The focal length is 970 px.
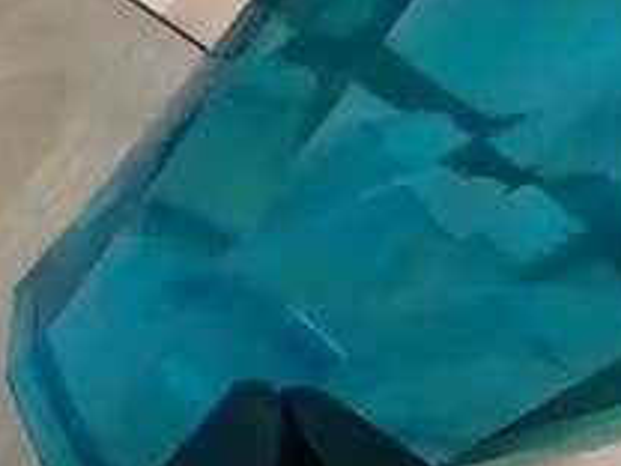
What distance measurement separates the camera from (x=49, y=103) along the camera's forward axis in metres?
0.200

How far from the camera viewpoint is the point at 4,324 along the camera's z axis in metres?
0.177

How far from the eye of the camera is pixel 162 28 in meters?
0.221

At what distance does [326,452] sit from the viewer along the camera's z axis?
0.283ft

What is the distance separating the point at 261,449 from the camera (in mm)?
85

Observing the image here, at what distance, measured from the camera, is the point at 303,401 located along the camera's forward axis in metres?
0.100
